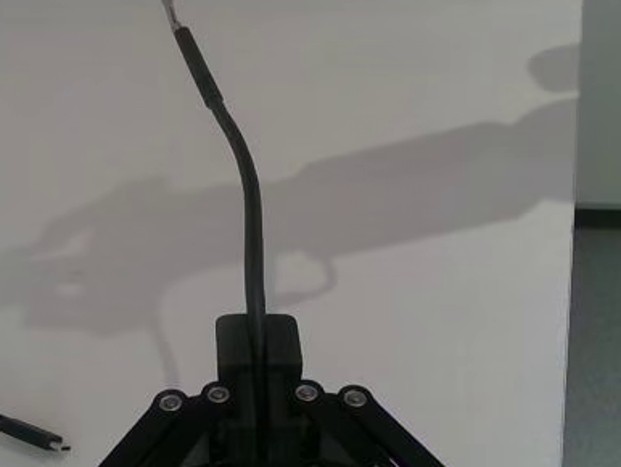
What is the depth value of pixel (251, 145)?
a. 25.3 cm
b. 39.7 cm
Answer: b
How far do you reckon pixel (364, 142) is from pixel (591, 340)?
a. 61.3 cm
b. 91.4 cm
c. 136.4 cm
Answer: b
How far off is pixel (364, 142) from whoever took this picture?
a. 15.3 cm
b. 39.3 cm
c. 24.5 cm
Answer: b
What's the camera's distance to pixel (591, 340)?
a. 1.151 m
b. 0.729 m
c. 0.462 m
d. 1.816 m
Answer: a
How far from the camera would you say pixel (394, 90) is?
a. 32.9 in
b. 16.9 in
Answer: b
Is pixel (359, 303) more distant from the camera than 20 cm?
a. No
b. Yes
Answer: b
